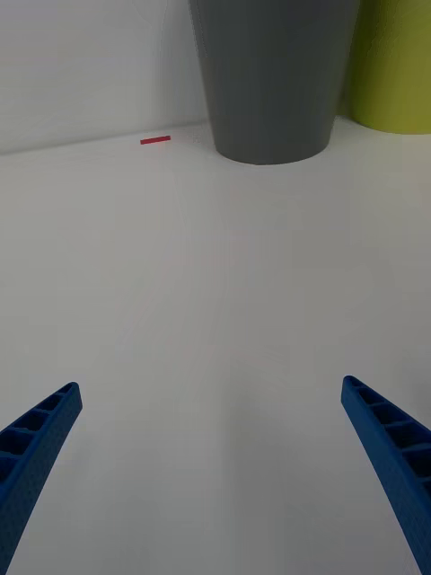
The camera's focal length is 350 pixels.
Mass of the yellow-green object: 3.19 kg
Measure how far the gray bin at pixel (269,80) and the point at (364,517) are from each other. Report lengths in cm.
38.3 centimeters
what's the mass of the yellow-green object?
3.19 kg
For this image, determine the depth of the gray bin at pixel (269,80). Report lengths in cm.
36.6 centimeters
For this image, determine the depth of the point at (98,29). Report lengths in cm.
45.9 centimeters
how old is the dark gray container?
Can't tell from a photo.
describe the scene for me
A mostly empty white surface with a dark gray tapered container near the back and a yellow-green one partly visible at the right. A small thin red strip lies near the back edge, by a pale wall. Two blue gripper fingers reach in from the lower left and right.
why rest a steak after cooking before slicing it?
Resting helps the meat hold onto its juices, so less runs out when you cut it.
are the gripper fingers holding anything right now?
No, nothing between them.
